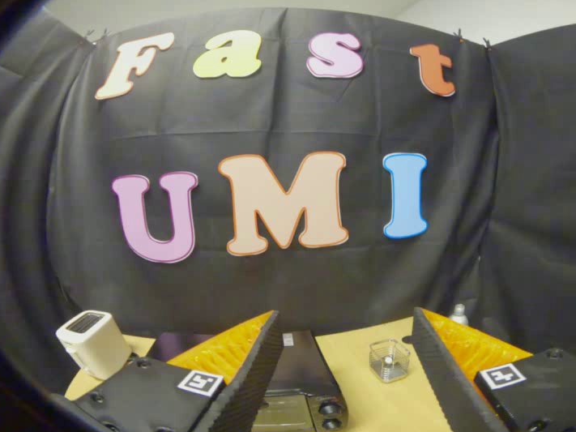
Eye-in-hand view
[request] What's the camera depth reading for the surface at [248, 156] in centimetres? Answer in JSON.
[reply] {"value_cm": 73.5}
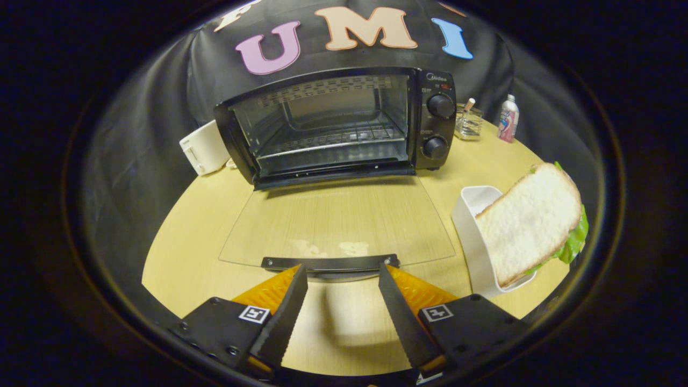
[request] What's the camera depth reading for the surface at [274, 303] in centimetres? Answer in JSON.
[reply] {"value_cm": 8.0}
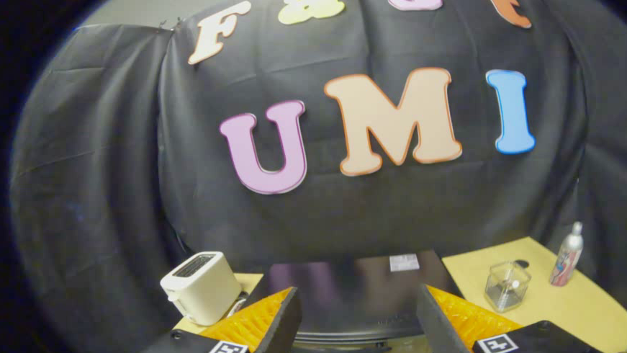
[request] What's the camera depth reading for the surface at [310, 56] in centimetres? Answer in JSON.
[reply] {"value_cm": 63.9}
